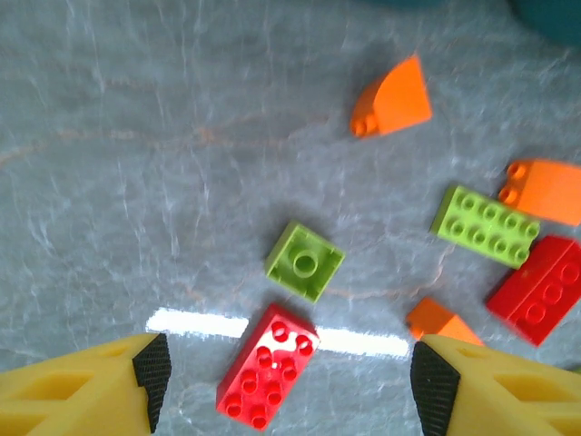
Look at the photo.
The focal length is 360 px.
Please give distance of the red lego at pixel (268, 367) from the green square lego at pixel (303, 262). [mm]
61
distance camera the green square lego at pixel (303, 262)
[mm]
193
Please compute the straight-line distance between the point at (56, 122) and the point at (314, 123). [mm]
136
Would the point at (129, 38) be more than 90 millimeters from the camera in this shot? (yes/no)
yes
How far from the point at (280, 109) is the point at (381, 374) (mm)?
177
